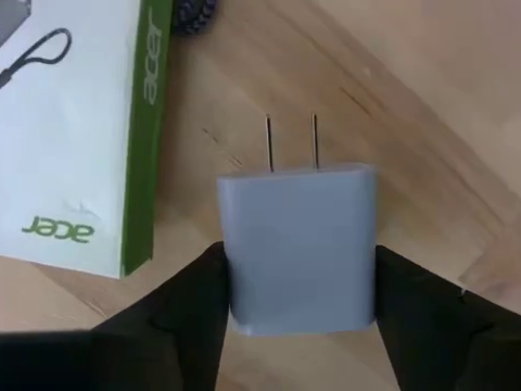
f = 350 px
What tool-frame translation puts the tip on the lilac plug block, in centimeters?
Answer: left by 0.3 cm, then up by 1.3 cm, then back by 1.4 cm
